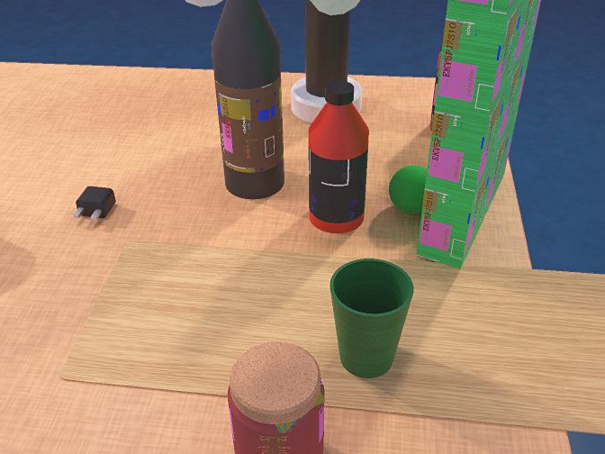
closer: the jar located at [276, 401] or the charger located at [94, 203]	the jar
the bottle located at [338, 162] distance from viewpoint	28.3 in
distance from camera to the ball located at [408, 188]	30.3 in
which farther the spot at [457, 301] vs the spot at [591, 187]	the spot at [591, 187]
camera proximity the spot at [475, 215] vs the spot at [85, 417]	the spot at [85, 417]
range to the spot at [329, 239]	30.4 in
